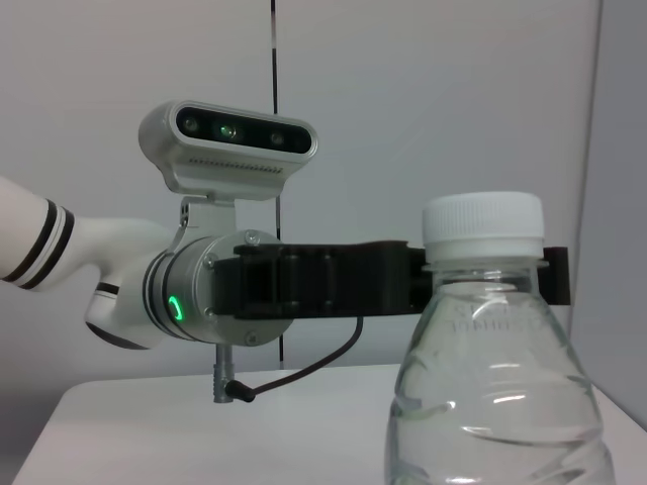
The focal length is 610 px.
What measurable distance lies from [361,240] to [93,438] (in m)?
0.350

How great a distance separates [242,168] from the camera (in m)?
0.280

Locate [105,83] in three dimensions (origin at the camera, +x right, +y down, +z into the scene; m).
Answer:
(-0.236, -0.169, 0.649)

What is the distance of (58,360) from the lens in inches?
27.86

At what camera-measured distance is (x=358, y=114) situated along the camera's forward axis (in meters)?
0.683

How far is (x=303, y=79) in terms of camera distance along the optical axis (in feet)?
2.194

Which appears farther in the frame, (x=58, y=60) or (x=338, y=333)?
(x=338, y=333)

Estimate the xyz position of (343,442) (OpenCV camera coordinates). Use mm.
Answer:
(12, 189, 587)

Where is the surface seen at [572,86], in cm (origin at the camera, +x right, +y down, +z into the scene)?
(27.2, -17.7, 69.3)

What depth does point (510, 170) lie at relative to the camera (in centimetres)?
71.3

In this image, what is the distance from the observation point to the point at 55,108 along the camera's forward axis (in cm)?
65.0

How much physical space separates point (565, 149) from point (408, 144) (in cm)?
18.2

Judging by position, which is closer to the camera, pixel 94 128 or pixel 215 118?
pixel 215 118

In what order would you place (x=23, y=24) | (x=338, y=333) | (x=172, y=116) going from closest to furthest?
(x=172, y=116), (x=23, y=24), (x=338, y=333)

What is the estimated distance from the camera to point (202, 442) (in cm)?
58.6

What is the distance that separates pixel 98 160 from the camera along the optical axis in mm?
668

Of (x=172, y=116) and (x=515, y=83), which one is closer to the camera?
(x=172, y=116)

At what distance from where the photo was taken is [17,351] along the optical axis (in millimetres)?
699

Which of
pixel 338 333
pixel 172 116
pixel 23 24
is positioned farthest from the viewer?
pixel 338 333

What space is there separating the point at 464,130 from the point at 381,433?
1.131 ft

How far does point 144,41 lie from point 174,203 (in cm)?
17.2

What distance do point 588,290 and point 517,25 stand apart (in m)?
0.309

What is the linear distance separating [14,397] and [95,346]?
11.2cm
